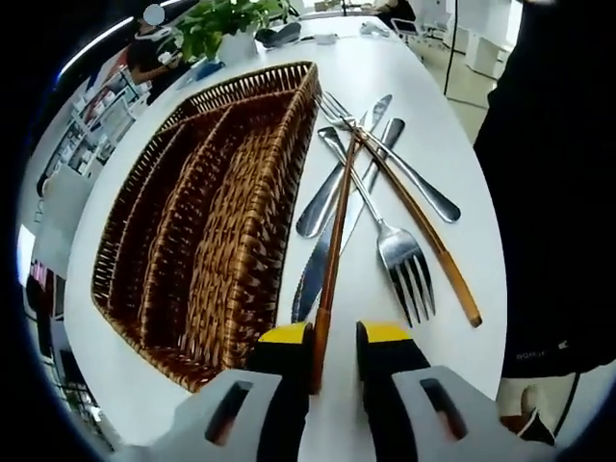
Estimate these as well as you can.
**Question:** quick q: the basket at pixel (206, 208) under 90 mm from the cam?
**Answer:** no

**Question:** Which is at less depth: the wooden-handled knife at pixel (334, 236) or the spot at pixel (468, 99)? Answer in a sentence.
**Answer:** In this photo, of the wooden-handled knife at pixel (334, 236) and the spot at pixel (468, 99), the one closer to the camera is the wooden-handled knife at pixel (334, 236).

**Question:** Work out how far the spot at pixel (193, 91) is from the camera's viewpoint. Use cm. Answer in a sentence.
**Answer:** From the viewpoint of this photo, the spot at pixel (193, 91) is 39.5 cm away.

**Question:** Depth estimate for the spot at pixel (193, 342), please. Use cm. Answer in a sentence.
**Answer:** The depth of the spot at pixel (193, 342) is 12.2 cm.

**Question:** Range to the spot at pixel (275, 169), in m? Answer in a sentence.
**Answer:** The spot at pixel (275, 169) has a depth from the camera of 0.123 m.

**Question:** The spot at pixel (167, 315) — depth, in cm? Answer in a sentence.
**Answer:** Looking through the camera, the spot at pixel (167, 315) is about 11.7 cm away.

